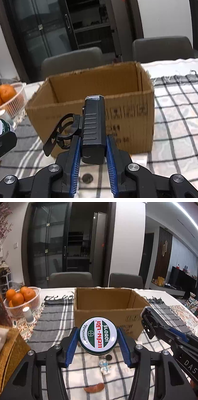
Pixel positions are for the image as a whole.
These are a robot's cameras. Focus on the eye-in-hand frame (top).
Given the point at (78, 92) and the black bike light at (93, 128), the farther one from the lens is the point at (78, 92).
The point at (20, 100) lies at roughly 555 millimeters from the camera.
Taking depth into account, the black bike light at (93, 128) and the point at (11, 154) are 381 millimeters apart.
The distance from the point at (159, 29) to the point at (155, 88) is 1152 millimeters.
The camera is separated from the point at (131, 187) by 64 millimeters.
